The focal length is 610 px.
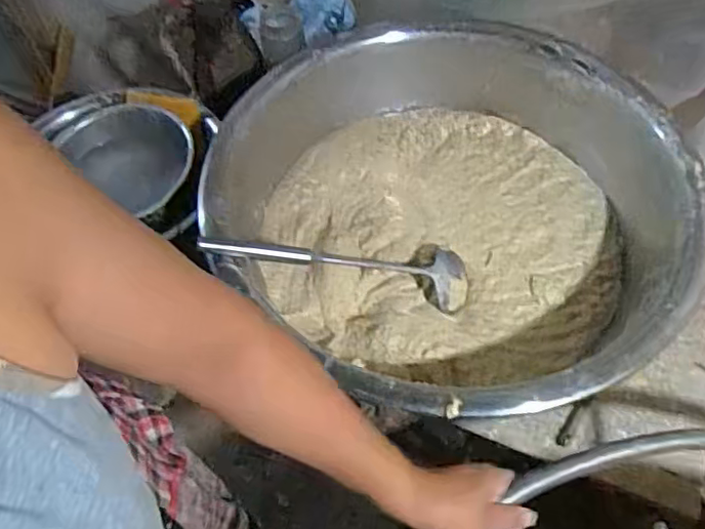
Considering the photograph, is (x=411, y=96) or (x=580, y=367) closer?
(x=580, y=367)

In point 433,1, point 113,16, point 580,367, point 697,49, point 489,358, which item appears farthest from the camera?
point 113,16

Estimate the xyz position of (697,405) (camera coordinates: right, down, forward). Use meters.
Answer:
(0.424, 0.173, 0.747)

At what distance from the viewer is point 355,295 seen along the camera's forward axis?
0.80m

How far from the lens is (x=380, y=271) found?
822 millimetres

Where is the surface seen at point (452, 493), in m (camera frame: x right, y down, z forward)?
(0.083, 0.190, 0.505)

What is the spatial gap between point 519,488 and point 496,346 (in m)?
0.24

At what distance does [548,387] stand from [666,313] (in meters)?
0.15

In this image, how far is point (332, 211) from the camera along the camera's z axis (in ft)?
2.89

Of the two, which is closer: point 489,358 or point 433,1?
point 489,358

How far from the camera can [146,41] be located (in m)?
1.37

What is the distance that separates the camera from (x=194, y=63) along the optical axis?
0.98 meters

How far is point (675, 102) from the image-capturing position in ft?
2.85

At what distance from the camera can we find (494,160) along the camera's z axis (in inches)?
35.79

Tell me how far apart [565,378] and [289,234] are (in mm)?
422

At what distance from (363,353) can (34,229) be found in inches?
21.27

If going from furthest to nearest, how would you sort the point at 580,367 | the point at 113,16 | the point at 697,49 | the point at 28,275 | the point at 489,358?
the point at 113,16 → the point at 697,49 → the point at 489,358 → the point at 580,367 → the point at 28,275

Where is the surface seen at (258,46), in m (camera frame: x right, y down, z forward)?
(-0.144, -0.335, 0.934)

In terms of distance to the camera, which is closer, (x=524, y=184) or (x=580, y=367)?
(x=580, y=367)

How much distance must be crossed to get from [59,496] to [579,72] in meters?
0.84

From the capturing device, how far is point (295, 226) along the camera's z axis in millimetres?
863

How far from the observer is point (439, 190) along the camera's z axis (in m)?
0.89

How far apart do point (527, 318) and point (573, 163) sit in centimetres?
28.7
